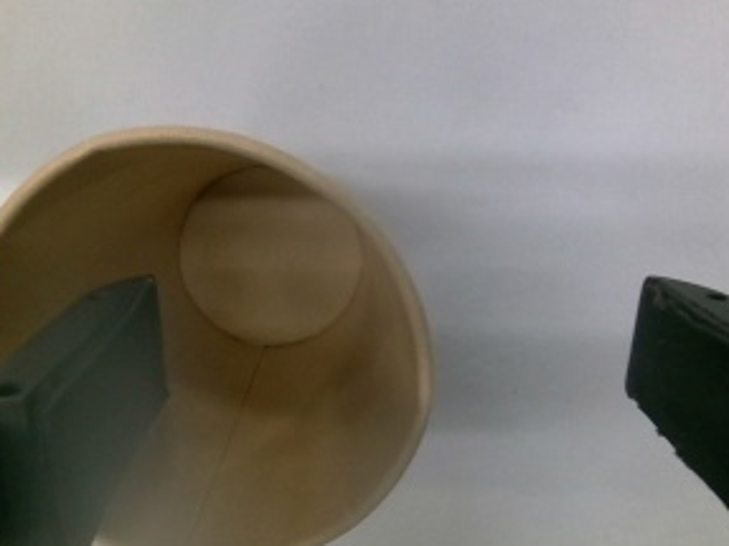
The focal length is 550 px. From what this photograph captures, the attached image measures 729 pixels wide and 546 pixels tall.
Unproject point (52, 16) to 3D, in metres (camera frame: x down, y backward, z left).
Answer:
(-0.068, -0.142, 0.083)

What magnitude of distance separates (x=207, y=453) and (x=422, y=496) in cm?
9.1

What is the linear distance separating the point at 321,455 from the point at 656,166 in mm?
119

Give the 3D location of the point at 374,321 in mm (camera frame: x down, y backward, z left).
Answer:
(11, -132, -2)

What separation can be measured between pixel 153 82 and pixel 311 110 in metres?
0.043

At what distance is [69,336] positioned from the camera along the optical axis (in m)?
0.071

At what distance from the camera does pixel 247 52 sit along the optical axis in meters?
0.145

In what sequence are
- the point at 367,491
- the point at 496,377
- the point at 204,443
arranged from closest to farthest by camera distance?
the point at 367,491
the point at 204,443
the point at 496,377

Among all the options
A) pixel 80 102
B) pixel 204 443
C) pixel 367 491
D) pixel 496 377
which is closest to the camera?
pixel 367 491

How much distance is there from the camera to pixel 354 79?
0.483ft

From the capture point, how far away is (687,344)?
8.3 centimetres

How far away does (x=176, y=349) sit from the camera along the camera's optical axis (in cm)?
14.1

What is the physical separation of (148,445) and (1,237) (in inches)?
1.94

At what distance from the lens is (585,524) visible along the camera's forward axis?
0.182 meters

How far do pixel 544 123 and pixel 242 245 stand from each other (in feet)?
0.293

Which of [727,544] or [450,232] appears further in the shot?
[727,544]

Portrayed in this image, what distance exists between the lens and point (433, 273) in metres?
0.161

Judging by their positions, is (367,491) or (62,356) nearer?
(62,356)

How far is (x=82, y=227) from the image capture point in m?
0.096

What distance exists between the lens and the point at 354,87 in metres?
0.148

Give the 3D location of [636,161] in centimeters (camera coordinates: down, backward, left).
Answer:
(-3.1, -15.3, -7.4)

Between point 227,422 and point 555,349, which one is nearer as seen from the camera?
point 227,422

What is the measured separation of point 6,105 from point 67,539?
13.1 cm
